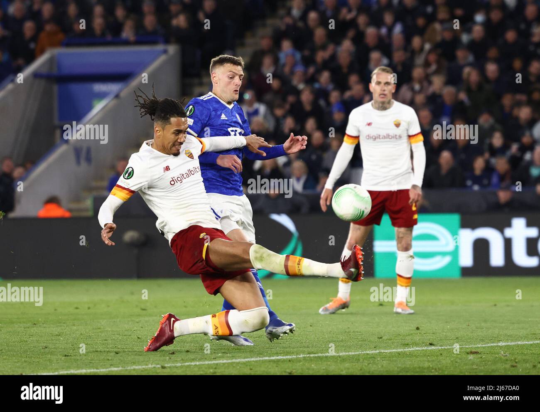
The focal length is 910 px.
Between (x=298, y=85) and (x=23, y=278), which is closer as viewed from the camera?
(x=23, y=278)

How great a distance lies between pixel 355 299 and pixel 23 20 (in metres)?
13.0

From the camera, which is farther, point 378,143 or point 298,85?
point 298,85

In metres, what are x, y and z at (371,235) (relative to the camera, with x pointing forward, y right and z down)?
(13.40, 1.49, 0.44)

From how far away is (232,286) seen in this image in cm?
655

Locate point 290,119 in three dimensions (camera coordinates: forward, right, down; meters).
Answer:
(15.75, 0.36, -1.49)

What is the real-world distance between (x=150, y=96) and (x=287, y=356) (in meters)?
12.3

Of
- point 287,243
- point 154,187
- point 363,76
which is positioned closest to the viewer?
point 154,187

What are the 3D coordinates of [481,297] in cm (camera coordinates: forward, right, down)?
(1105, 257, 111)

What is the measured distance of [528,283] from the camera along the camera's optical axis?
41.0ft

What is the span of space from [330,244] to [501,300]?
3.40 m

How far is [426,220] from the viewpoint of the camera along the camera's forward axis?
44.1 feet

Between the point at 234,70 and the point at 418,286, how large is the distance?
6.03 meters

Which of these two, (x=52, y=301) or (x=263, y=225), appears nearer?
(x=52, y=301)

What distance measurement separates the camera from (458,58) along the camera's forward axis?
54.2 feet

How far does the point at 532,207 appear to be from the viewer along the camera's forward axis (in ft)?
45.1

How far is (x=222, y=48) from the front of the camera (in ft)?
61.3

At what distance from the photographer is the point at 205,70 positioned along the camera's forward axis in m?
18.9

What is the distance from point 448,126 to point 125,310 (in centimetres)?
745

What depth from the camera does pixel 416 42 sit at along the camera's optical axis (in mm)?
16469

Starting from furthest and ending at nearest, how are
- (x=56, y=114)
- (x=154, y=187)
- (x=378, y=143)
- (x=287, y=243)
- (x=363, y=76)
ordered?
(x=56, y=114) → (x=363, y=76) → (x=287, y=243) → (x=378, y=143) → (x=154, y=187)

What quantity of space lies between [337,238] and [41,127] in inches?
362

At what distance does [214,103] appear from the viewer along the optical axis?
753cm
